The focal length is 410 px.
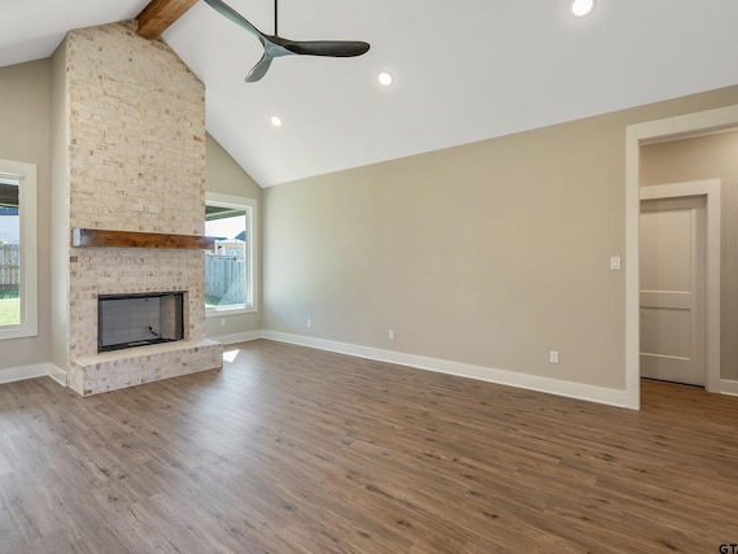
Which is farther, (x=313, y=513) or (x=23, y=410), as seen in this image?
(x=23, y=410)

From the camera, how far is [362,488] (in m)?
2.35

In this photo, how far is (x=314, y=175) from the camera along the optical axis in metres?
6.23

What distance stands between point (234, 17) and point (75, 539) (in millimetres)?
3207

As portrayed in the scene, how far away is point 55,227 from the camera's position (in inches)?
175

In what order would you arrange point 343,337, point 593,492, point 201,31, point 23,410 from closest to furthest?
1. point 593,492
2. point 23,410
3. point 201,31
4. point 343,337

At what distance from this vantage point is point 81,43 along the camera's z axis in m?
4.16

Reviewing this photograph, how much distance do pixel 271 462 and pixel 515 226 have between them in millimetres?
3256

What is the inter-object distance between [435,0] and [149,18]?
3.04 meters

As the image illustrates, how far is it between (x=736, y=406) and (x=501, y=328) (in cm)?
212

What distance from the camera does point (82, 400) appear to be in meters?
3.81

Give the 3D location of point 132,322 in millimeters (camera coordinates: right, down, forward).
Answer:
(-2903, 557, 4940)

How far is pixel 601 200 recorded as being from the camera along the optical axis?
3853mm

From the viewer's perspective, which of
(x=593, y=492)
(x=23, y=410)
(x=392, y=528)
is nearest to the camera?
(x=392, y=528)

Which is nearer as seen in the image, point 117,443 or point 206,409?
point 117,443

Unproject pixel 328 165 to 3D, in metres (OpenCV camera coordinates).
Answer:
(-0.59, -1.61, 5.90)

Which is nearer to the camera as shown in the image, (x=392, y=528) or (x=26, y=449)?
(x=392, y=528)

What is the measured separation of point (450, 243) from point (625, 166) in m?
1.82

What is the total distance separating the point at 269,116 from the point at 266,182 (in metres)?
1.55

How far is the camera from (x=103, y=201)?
4327mm

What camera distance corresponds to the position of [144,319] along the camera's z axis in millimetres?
5044

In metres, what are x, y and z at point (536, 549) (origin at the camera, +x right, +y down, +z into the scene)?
(0.75, 1.23, 1.87)

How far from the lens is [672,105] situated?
11.5 feet
